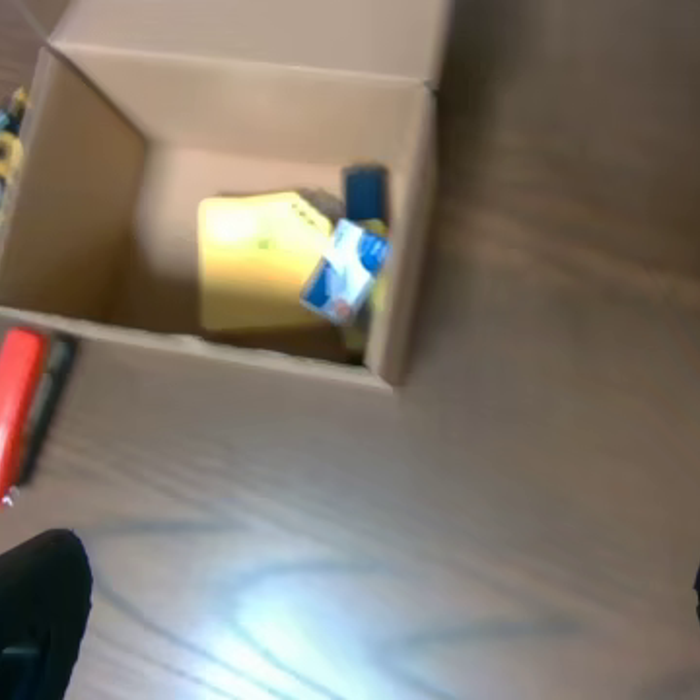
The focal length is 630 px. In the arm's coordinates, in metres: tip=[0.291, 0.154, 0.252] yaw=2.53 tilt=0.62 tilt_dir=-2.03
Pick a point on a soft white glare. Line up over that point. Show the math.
Soft white glare: at (257, 595)
Where the gripper would land: (440, 497)
Offset right in the picture: about -0.104 m
Offset up in the picture: about -0.056 m
Picture right, in the arm's axes = (cos(yaw), sin(yaw)) = (cos(2.53), sin(2.53)) = (-0.819, 0.574)
Picture up, in the arm's axes = (-sin(yaw), cos(yaw)) = (-0.574, -0.819)
Move = offset right * picture right + offset up * picture up = -0.104 * (-0.819, 0.574) + (-0.056) * (-0.574, -0.819) = (0.117, -0.014) m
Goal = tip + move = (0.291, 0.154) + (0.117, -0.014) = (0.408, 0.140) m
Distance to move = sqrt(0.117^2 + (-0.014)^2) = 0.118 m
Already lined up (within 0.02 m)? 0.118 >= 0.02, so no
